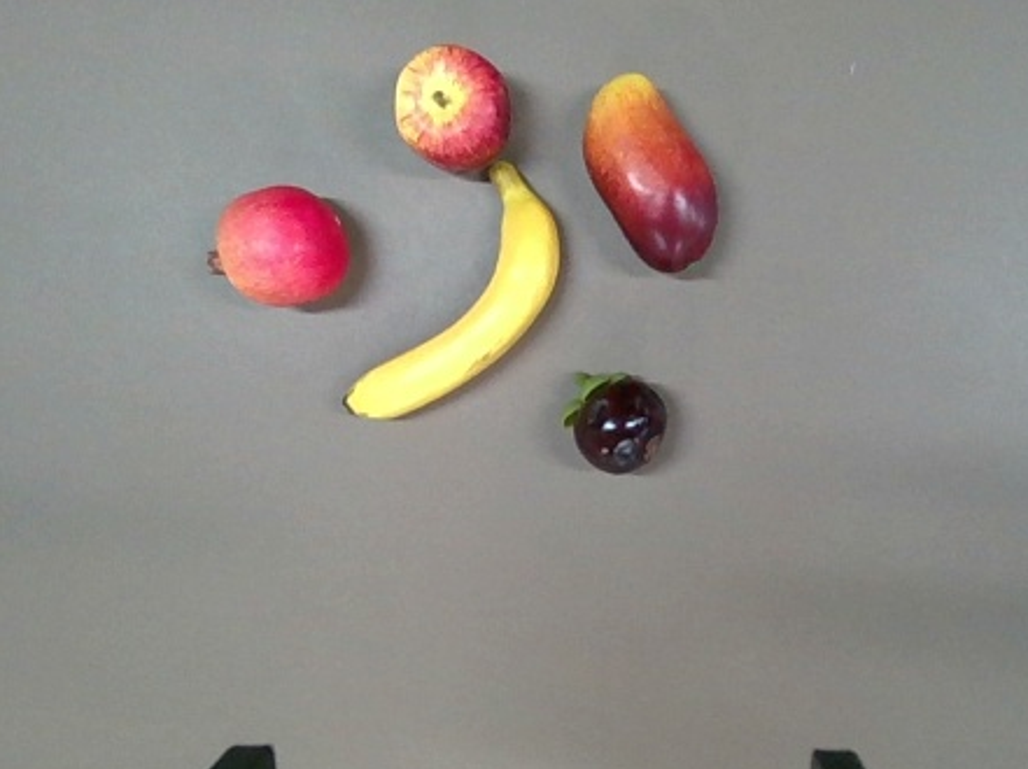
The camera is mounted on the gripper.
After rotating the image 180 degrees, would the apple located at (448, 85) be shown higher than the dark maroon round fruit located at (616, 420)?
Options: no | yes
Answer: no
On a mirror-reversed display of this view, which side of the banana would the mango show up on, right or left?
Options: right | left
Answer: left
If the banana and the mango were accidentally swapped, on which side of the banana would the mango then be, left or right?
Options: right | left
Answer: left
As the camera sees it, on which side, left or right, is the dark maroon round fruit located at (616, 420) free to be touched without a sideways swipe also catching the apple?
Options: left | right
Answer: right
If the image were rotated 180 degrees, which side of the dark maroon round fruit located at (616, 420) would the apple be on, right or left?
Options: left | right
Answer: right
